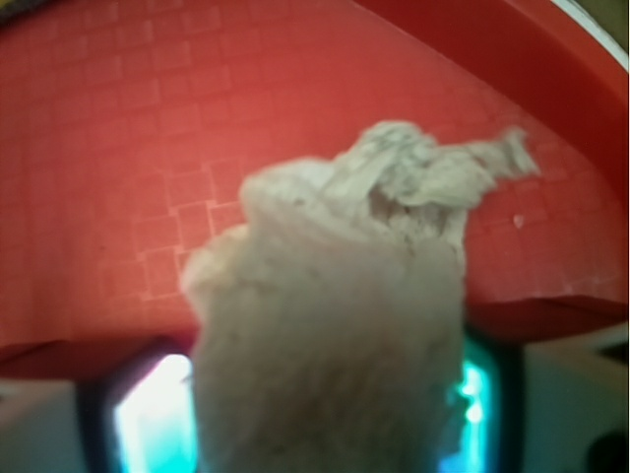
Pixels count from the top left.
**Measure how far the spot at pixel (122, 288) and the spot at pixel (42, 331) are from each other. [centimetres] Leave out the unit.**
2.5

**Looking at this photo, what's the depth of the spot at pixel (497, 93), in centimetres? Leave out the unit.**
7.9

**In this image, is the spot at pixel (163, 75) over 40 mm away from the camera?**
yes

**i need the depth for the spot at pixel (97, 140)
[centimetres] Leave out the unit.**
7.7

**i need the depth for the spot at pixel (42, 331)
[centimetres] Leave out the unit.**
7.2

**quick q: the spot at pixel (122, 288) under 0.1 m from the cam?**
yes

